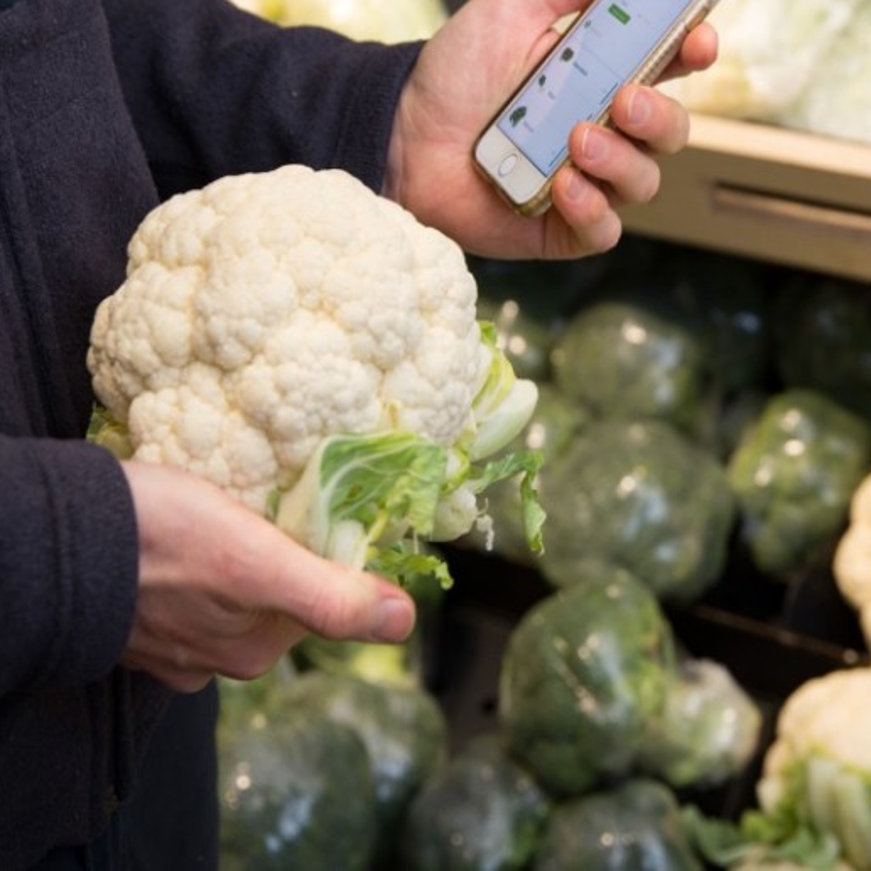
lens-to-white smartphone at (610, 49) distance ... 1.12m
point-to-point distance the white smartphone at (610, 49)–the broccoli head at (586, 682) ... 0.45m
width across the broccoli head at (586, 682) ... 0.12m
